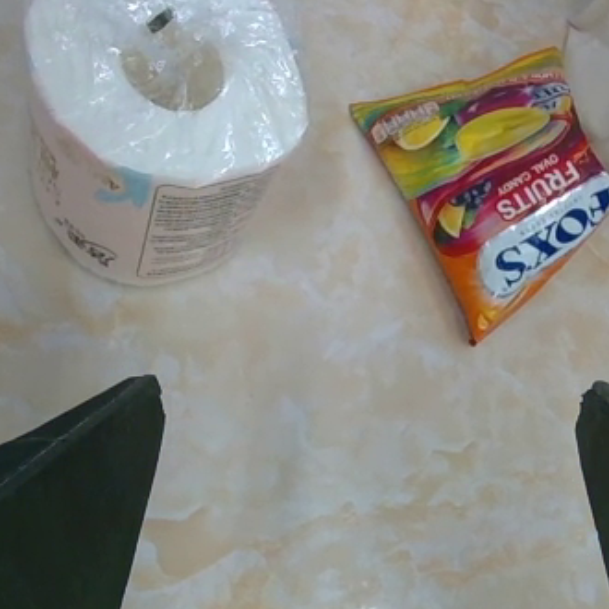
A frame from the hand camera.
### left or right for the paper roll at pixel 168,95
Left, judging by the image.

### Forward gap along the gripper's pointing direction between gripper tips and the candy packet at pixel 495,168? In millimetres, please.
Approximately 229 millimetres.

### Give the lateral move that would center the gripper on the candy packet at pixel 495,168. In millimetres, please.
70 millimetres to the right, more or less.

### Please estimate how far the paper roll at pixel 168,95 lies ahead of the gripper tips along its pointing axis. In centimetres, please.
Approx. 14.8 centimetres.

